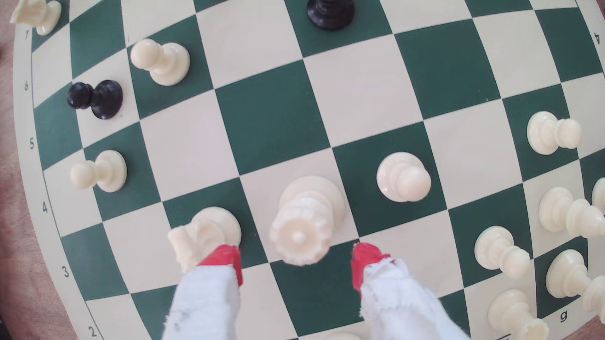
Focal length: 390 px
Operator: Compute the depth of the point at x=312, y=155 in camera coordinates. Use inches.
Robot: Somewhere near 5.8 in.
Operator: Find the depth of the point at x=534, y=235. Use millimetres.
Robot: The depth is 146 mm.
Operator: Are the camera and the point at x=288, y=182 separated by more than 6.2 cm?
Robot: yes
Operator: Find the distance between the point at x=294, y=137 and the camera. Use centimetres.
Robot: It's 14.7 cm away.
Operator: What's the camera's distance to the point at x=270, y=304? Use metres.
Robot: Its depth is about 0.153 m.
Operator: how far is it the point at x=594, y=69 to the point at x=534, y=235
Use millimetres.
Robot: About 92 mm, straight-line.
